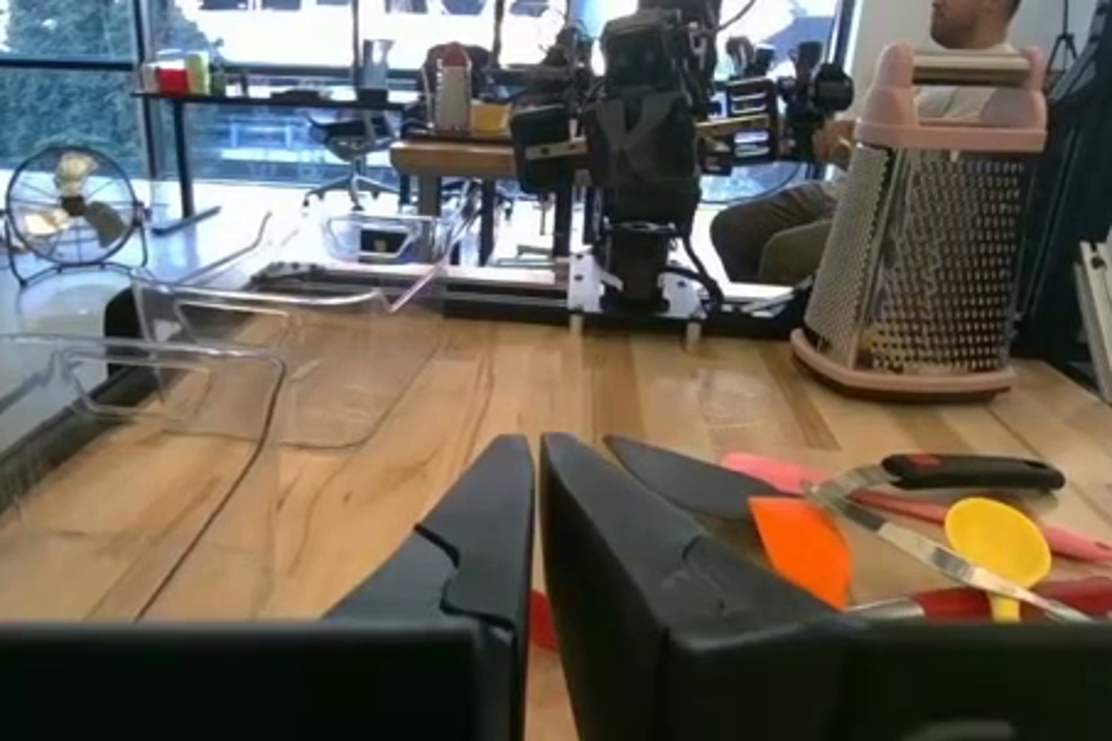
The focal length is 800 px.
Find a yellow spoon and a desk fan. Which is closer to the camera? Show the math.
Yellow spoon: at (995, 536), depth ≈ 38.3 cm
Desk fan: at (74, 212), depth ≈ 398.3 cm
Comparison: 38.3 < 398.3
Closer: yellow spoon
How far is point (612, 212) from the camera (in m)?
0.727
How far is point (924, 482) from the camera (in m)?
0.469
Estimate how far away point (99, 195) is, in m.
4.016
